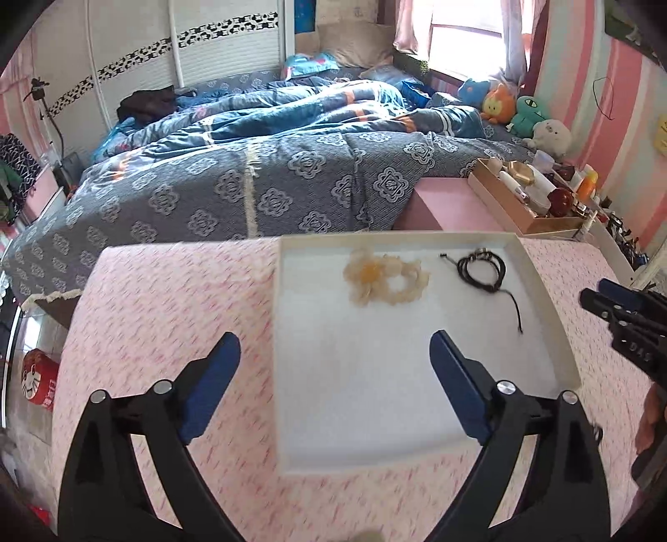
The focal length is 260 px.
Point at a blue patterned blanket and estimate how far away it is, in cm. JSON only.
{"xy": [259, 183], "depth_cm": 52.9}
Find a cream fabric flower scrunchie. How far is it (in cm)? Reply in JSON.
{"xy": [384, 277], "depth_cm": 27.1}
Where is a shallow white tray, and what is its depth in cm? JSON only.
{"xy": [537, 287], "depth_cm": 26.0}
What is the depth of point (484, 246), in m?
0.316
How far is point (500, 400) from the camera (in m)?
0.061
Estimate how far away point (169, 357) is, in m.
0.219
